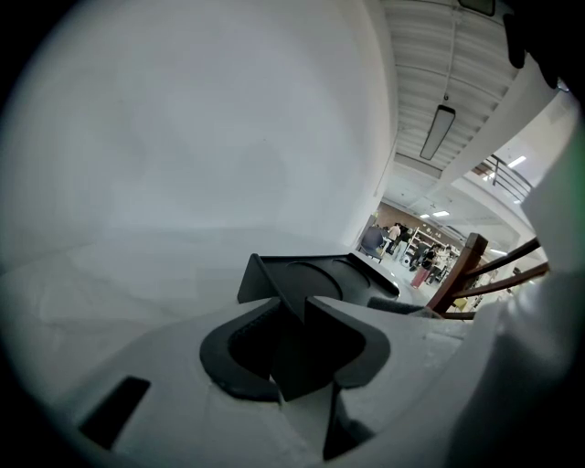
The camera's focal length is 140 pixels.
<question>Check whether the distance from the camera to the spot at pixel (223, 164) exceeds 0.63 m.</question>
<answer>no</answer>
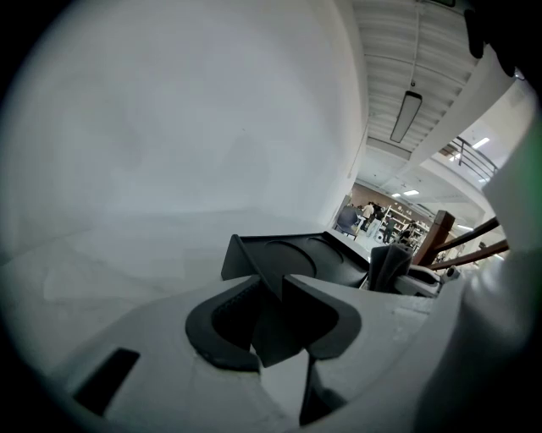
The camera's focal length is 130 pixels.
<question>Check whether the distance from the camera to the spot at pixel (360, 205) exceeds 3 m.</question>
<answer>yes</answer>
